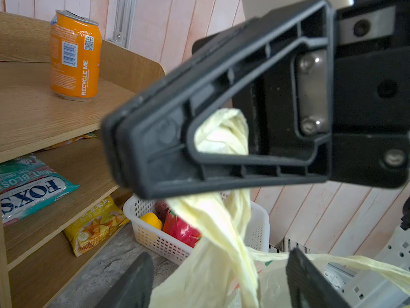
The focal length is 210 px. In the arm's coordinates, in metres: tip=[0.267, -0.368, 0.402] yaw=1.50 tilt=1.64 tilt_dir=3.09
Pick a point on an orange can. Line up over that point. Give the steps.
Orange can: pixel (74, 54)
Going straight down, the gripper lands at: (217, 262)
Error right in the picture: about -0.222 m
Error up in the picture: about 0.262 m
Picture right, in the arm's axes = (cos(yaw), sin(yaw)) = (cos(1.50), sin(1.50)) = (0.071, 0.997)
Picture up, in the arm's axes = (-sin(yaw), cos(yaw)) = (-0.997, 0.071)
Move = error right * picture right + error up * picture up = -0.222 * (0.071, 0.997) + 0.262 * (-0.997, 0.071) = (-0.277, -0.203) m
New position = tip + move = (0.267, -0.368) + (-0.277, -0.203) = (-0.010, -0.571) m
Length of the move = sqrt((-0.277)^2 + (-0.203)^2) = 0.343 m
Lined up to begin with (within 0.02 m)? 0.343 >= 0.02, so no
